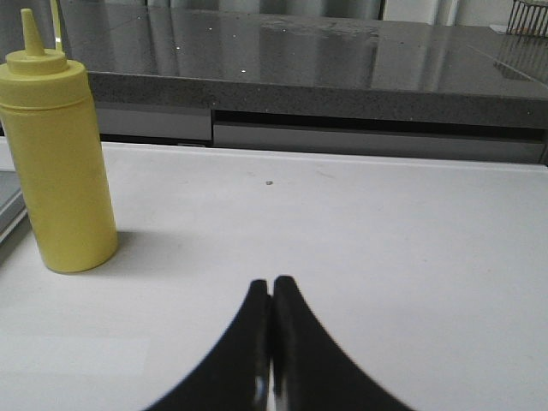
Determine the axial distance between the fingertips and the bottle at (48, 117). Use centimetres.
18.9 cm
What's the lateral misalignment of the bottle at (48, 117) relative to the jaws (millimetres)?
left by 155 mm
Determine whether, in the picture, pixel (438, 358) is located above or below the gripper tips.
below
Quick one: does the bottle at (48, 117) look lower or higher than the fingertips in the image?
higher
